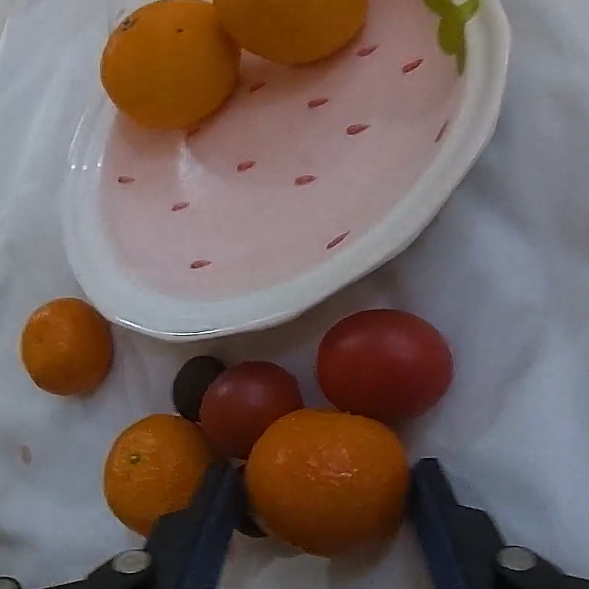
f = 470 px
### Moving the mandarin toward the strawberry plate at pixel (x=465, y=154): is that a move to the left or to the right in this view?
right

### Picture-wise, is the strawberry plate at pixel (x=465, y=154) up or down from the mandarin?
up

### Is the mandarin too wide to fit in a gripper that opens to 9.1 centimetres? Answer yes or no.
No

